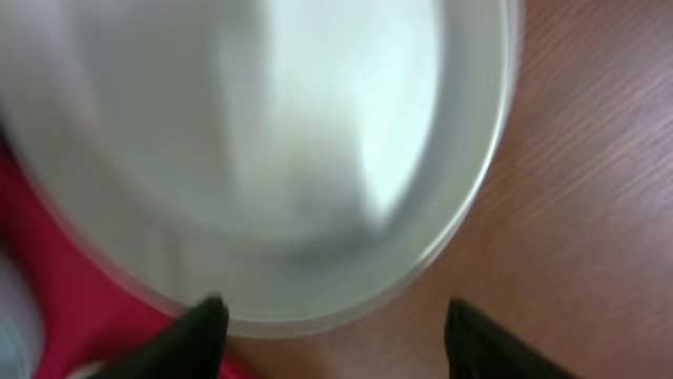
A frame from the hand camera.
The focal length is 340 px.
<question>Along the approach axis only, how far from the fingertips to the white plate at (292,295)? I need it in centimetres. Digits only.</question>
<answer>5.0</answer>
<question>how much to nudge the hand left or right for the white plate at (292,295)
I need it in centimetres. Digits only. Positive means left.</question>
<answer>1.9</answer>
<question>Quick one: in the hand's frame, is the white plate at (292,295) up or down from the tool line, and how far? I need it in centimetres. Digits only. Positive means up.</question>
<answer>-3.9</answer>
